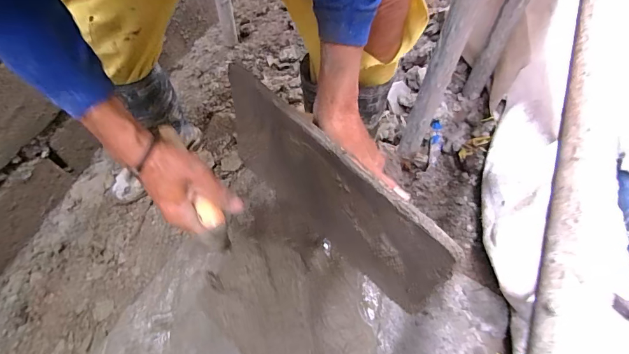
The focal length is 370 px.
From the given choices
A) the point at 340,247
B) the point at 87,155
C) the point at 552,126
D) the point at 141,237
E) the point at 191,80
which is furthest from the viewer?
the point at 191,80

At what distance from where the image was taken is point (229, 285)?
0.408 metres

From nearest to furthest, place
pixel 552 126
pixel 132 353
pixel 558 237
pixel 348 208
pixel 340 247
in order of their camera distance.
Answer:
pixel 558 237 → pixel 348 208 → pixel 340 247 → pixel 132 353 → pixel 552 126

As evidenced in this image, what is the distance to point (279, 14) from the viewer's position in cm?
141.4

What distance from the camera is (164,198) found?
16.55 inches

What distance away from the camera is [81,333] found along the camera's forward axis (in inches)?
32.68

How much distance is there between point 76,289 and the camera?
0.897 metres

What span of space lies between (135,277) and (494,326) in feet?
2.591

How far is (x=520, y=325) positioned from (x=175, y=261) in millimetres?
637

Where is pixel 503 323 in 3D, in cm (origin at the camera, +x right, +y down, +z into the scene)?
(33.4, 25.9, 65.2)

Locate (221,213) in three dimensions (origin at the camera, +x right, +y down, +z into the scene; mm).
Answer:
(-111, 43, 437)

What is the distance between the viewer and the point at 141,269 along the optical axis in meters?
0.900

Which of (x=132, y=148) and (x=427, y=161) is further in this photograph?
(x=427, y=161)

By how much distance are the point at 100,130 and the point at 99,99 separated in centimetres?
3.4

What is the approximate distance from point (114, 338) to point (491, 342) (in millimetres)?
672

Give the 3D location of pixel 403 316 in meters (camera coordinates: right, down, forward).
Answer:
(0.163, 0.256, 0.675)

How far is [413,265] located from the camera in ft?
1.127

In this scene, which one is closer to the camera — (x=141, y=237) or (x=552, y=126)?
(x=552, y=126)

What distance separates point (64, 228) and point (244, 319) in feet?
2.882

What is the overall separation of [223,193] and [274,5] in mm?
1240

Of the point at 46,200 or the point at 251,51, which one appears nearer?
the point at 46,200

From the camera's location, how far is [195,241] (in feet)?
2.429

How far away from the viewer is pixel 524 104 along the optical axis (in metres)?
0.878
